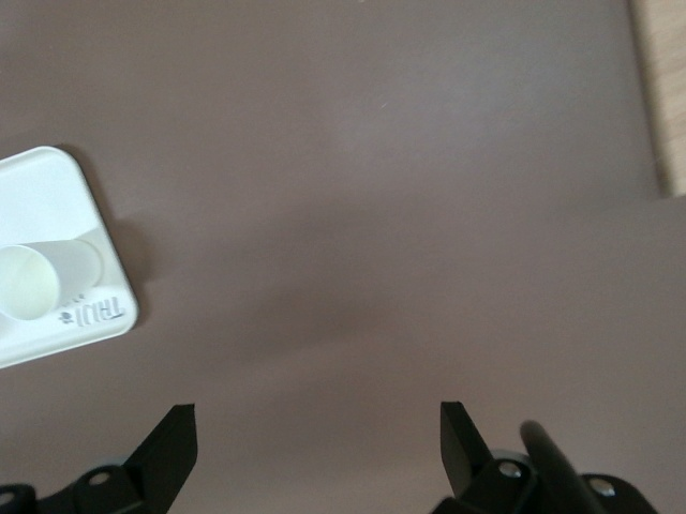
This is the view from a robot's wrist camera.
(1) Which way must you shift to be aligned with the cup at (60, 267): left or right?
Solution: left
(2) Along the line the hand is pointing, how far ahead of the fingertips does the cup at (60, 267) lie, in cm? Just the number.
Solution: 24.6
